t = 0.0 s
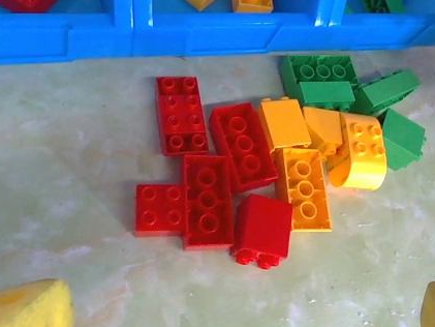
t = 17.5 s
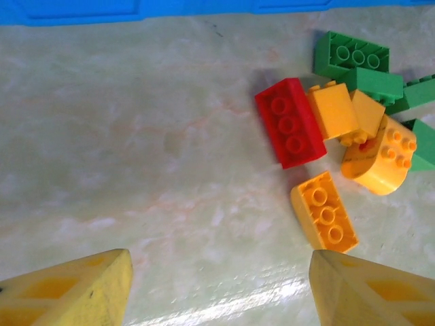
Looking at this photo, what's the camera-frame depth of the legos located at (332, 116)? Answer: Somewhere near 20.5 centimetres.
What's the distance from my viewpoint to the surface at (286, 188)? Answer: I'd estimate 22.4 centimetres.
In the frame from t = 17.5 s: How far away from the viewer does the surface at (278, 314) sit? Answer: About 21.1 centimetres.
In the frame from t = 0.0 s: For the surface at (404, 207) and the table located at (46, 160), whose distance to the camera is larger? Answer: Looks like the surface at (404, 207).
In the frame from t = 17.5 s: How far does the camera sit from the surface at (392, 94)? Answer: Estimated at 22.2 centimetres.
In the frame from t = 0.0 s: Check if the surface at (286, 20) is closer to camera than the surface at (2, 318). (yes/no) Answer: No.
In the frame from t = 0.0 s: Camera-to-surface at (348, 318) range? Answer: About 29.4 centimetres from the camera.
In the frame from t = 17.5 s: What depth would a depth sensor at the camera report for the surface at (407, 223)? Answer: Looks like 25.3 centimetres.
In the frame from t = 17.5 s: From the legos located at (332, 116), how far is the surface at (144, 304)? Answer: 19.6 centimetres or so.
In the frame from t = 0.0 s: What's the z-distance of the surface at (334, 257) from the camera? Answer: It's about 30.8 centimetres away.
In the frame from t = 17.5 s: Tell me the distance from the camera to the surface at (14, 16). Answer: Approximately 15.5 centimetres.
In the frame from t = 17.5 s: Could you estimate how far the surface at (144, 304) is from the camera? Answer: Looks like 18.7 centimetres.
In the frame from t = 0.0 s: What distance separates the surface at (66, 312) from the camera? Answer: 9.7 centimetres or so.
